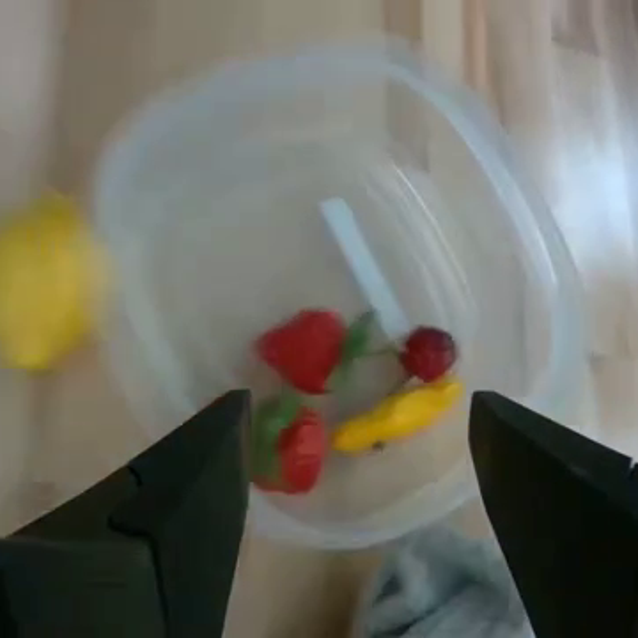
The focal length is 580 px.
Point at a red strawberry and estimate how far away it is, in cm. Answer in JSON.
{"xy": [427, 355], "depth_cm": 23.0}
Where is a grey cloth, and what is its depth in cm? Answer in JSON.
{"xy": [440, 592], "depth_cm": 19.2}
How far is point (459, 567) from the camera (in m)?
0.195
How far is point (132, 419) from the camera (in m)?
0.206
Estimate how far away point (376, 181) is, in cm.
26.2
